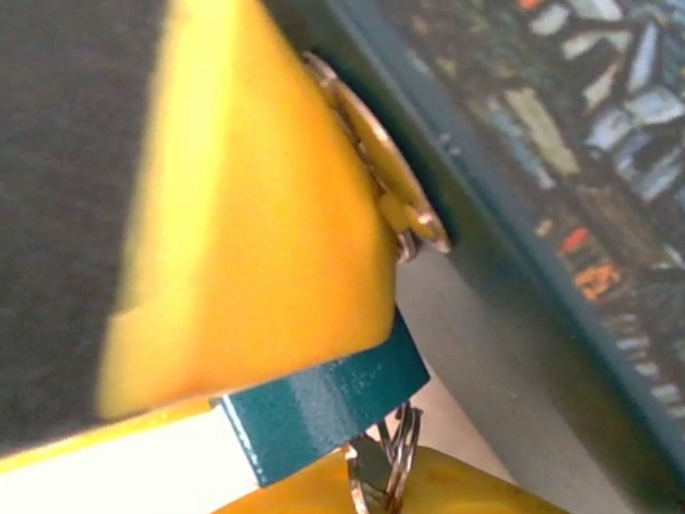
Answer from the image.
Measured from the camera, the thin silvery key at pixel (393,452) sits behind the spot at pixel (598,55) by 2.2 centimeters.
The spot at pixel (645,305) sits 5.2 centimeters from the camera.
The range from the camera to the spot at pixel (639,315) is 5.2 centimeters.
Measured from the camera, the spot at pixel (470,437) is 12.6 centimeters away.
The estimated distance from the thin silvery key at pixel (393,452) to the spot at pixel (639,315) is 3.8 centimeters.
The real-world distance between the spot at pixel (470,437) and the spot at pixel (269,446) is approximately 7.6 centimeters.
The spot at pixel (269,446) appears at a camera distance of 6.2 centimeters.
The image puts the spot at pixel (511,167) at a depth of 5.3 centimeters.
